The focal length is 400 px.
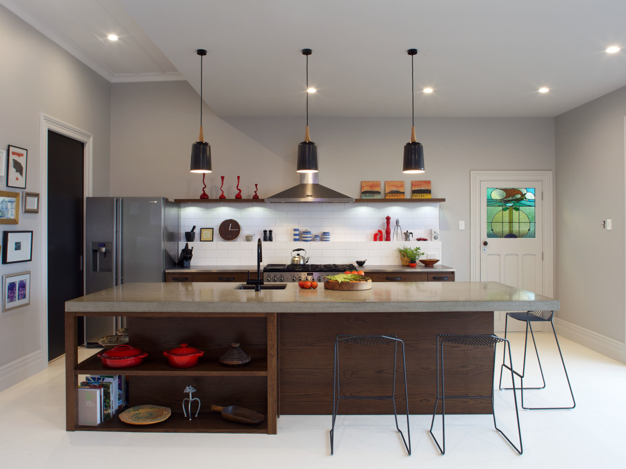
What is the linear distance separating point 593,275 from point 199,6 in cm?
494

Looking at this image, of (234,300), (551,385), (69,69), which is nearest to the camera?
(234,300)

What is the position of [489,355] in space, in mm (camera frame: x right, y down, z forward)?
(1280, 881, 2963)

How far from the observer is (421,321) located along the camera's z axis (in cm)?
296

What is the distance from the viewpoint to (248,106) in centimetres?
494

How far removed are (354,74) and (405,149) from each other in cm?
106

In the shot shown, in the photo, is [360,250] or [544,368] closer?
[544,368]

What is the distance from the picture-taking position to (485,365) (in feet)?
9.73

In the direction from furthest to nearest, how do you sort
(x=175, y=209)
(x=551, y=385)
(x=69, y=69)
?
(x=175, y=209), (x=69, y=69), (x=551, y=385)

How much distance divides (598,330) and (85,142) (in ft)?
20.8

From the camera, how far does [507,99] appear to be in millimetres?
4756

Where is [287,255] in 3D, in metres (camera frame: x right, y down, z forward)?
(-0.35, 0.29, 5.41)

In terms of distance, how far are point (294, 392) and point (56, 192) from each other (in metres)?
3.30

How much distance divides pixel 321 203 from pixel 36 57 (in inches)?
137

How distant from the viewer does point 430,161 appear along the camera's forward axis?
18.1ft

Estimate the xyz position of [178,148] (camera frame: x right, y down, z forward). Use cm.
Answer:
(-181, -115, 538)

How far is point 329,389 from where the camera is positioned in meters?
2.97

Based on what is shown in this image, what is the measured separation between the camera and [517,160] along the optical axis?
18.1 feet

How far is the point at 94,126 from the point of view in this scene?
16.1 feet

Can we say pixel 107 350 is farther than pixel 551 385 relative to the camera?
No

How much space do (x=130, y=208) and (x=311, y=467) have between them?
3551mm

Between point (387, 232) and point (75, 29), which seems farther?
point (387, 232)

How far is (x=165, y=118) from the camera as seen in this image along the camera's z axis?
5363mm
